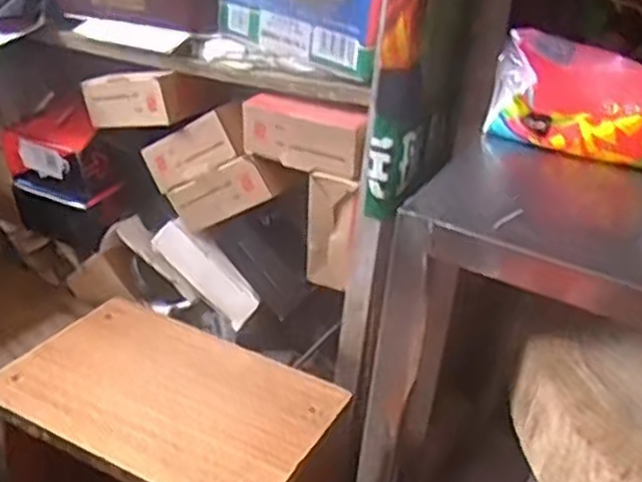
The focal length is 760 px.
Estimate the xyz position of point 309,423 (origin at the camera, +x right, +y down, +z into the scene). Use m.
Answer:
(-0.011, 0.169, 0.702)

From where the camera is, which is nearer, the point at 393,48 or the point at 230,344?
the point at 393,48

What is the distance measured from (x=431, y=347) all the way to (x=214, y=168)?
0.284 meters

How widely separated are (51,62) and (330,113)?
0.424 m

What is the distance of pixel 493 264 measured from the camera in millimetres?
433

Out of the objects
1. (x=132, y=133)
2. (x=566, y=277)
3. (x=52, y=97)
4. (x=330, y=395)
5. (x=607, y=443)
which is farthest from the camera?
(x=52, y=97)

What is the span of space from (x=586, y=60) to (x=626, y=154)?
0.306 feet

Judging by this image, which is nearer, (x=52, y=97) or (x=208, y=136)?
(x=208, y=136)

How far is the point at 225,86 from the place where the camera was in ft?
2.469

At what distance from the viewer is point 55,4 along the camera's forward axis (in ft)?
2.787

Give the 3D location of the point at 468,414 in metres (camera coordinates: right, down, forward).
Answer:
(0.189, 0.221, 0.969)

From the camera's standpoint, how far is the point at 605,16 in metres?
0.877

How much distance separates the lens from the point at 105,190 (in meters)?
0.856

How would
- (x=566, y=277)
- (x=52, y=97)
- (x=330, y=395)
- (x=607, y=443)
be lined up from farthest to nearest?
(x=52, y=97)
(x=330, y=395)
(x=607, y=443)
(x=566, y=277)

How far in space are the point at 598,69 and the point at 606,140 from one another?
7.8 centimetres

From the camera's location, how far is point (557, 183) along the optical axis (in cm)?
57.5

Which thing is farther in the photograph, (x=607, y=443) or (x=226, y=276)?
(x=226, y=276)

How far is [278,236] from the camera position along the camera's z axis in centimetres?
80.7

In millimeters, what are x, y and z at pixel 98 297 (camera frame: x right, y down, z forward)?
(-262, 67, 884)

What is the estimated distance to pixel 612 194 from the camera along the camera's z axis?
0.568 m

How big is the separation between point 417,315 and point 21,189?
499 millimetres

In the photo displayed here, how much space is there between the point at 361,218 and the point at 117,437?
293 mm

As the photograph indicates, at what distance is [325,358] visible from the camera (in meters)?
0.842
